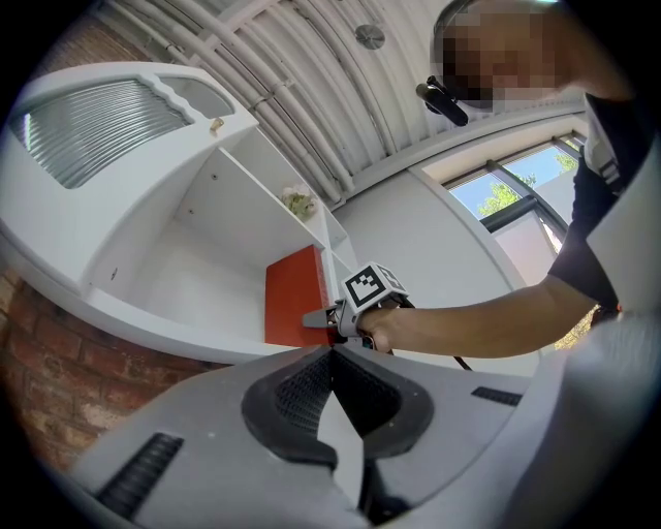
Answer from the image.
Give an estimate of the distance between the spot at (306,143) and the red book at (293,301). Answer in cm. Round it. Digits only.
134
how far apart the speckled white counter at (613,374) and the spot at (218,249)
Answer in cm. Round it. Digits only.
speckled white counter not visible
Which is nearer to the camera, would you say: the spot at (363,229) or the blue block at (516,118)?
no blue block visible
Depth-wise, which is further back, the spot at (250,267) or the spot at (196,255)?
spot at (250,267)
